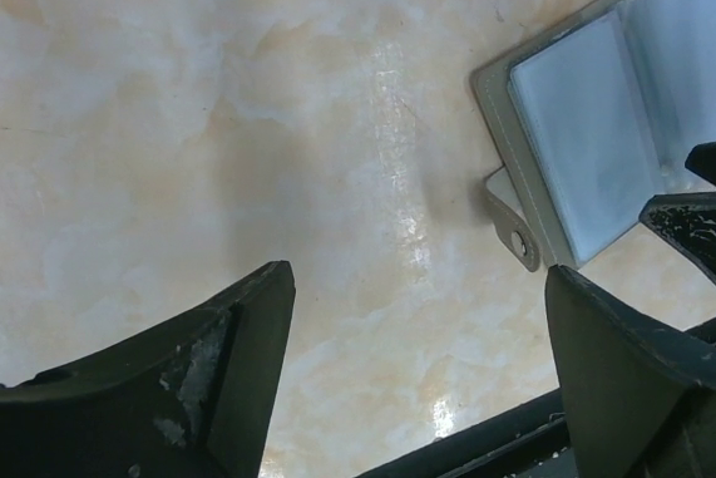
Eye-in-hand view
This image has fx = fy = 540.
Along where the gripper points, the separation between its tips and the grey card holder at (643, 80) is twelve centimetres.
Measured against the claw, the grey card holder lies right.
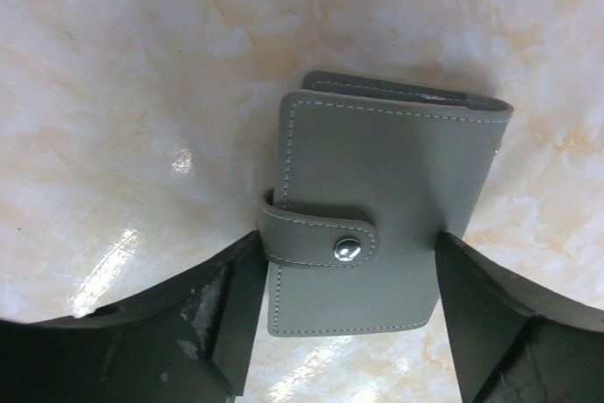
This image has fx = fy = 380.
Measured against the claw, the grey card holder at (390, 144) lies right.
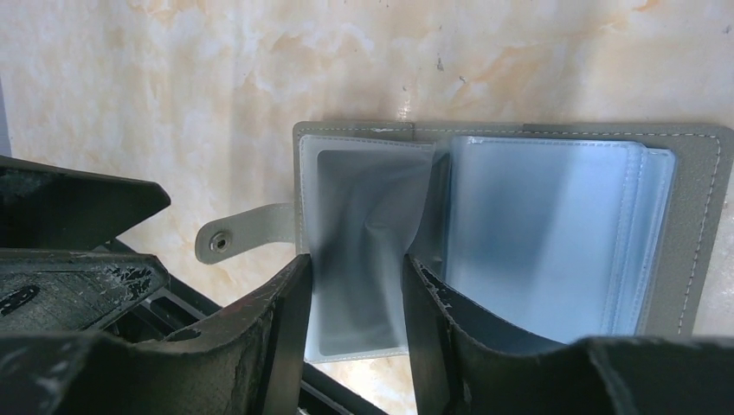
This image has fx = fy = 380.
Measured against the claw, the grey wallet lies right.
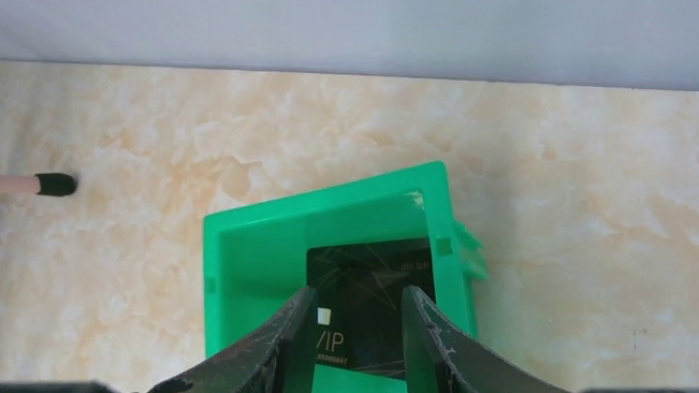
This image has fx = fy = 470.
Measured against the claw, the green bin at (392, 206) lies right.
